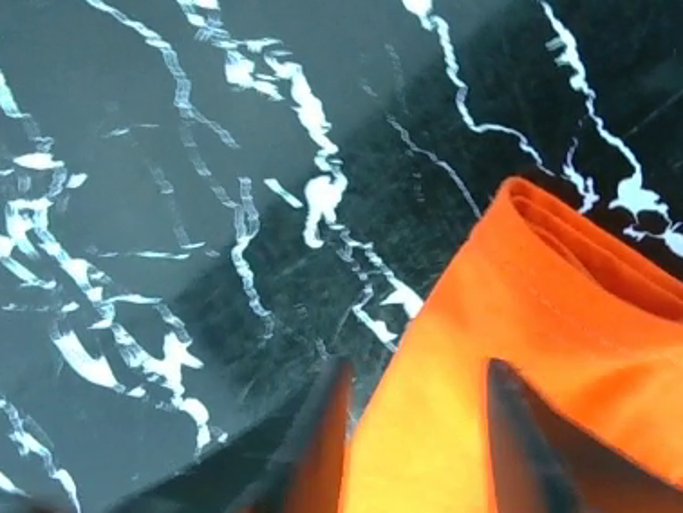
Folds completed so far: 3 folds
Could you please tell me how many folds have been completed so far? 3 folds
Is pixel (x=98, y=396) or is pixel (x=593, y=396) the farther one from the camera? pixel (x=98, y=396)
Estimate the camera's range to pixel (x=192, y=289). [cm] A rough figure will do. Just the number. 23
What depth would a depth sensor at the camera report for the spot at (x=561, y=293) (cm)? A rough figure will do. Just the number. 15
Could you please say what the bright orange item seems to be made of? Fabric
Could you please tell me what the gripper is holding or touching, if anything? The gripper's dark fingers are over the orange cloth, but it isn't clear whether they are gripping it.
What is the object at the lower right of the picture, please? A folded orange cloth
